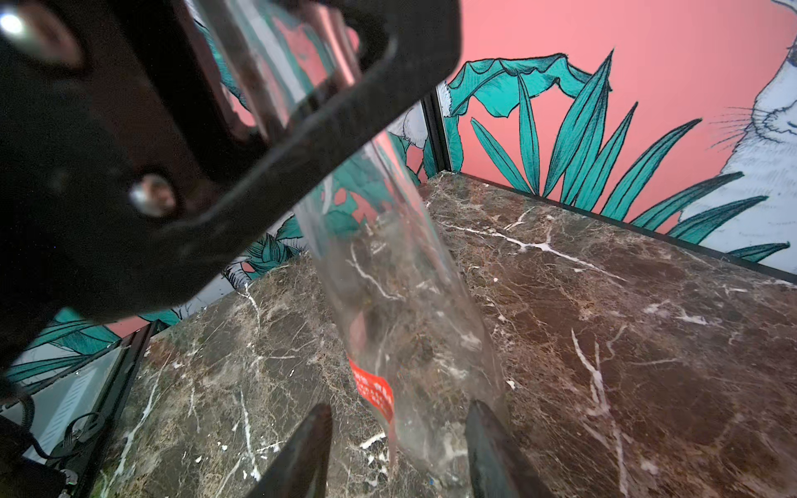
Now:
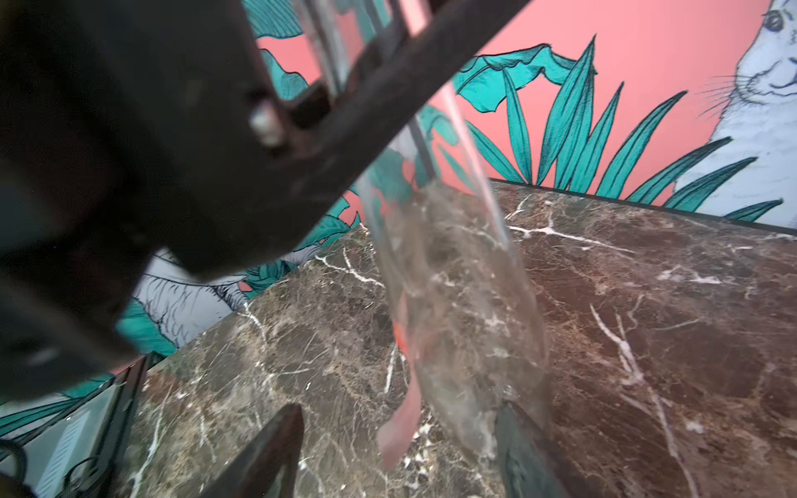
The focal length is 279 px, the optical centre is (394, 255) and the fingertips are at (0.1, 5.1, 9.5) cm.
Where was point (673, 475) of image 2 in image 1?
out of view
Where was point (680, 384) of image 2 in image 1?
[644, 422]
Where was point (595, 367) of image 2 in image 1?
[565, 393]
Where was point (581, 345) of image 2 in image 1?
[554, 369]
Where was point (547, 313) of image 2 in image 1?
[527, 332]
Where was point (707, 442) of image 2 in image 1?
[658, 484]
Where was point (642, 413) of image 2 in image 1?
[601, 446]
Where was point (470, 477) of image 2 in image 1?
[426, 483]
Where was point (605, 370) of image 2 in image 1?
[574, 398]
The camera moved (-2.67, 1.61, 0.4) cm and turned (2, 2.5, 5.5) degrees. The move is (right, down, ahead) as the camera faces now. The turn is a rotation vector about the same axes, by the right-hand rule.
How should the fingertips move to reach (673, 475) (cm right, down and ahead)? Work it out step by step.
In image 1: out of view, so can't triangulate
Depth: about 18.2 cm
Right of the camera: about 18.3 cm
Down from the camera: about 13.4 cm
Offset = (right, down, depth) - fingertips = (18.3, 13.4, 18.2) - (0.1, 5.1, 9.5) = (18.2, 8.3, 8.7) cm
Between the fingers? no
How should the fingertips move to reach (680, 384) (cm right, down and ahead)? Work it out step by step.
In image 1: (644, 422)
Lens distortion: small
With the camera's turn undone = (644, 422) rotated by (-2, -2.5, -5.5) degrees = (642, 405)
Shift in x = 642 - 680 = -38 px
Pixels from centre = 642 - 394 = 248 px
Depth = (focal length * move right - pixels from centre * move ahead) / shift = (279 * (-2.67) - 248 * 0.4) / (-38) = (-744.93 - 99.2) / (-38) = -844.13 / (-38) = 22.2 cm
Right of the camera: about 22.8 cm
Down from the camera: about 9.5 cm
Offset = (right, down, depth) - fingertips = (22.8, 9.5, 22.2) - (0.1, 5.1, 9.5) = (22.7, 4.4, 12.7) cm
Between the fingers? no
